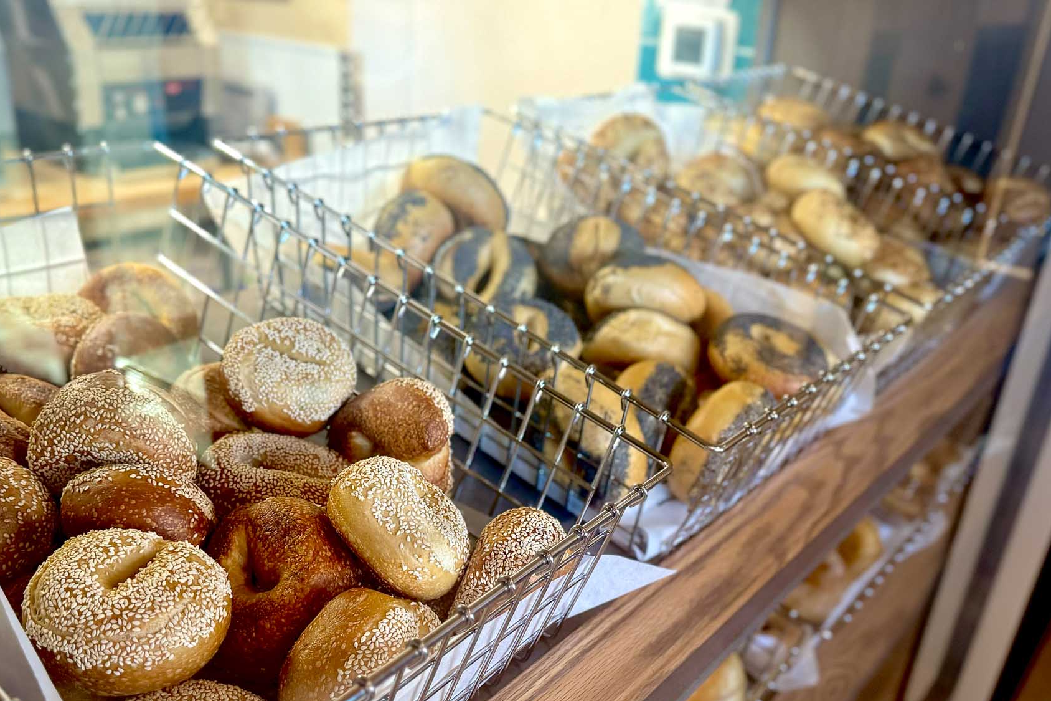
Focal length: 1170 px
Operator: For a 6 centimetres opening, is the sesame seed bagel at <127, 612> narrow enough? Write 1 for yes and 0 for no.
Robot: 0
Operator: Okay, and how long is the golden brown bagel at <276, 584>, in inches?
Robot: 4.2 inches
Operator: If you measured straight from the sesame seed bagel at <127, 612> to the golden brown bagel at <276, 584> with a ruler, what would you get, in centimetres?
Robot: 9.5 centimetres
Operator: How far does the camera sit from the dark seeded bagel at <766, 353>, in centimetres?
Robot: 92.5 centimetres
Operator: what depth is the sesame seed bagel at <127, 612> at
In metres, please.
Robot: 0.585 metres
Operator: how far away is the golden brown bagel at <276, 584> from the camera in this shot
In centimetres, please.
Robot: 65.6 centimetres
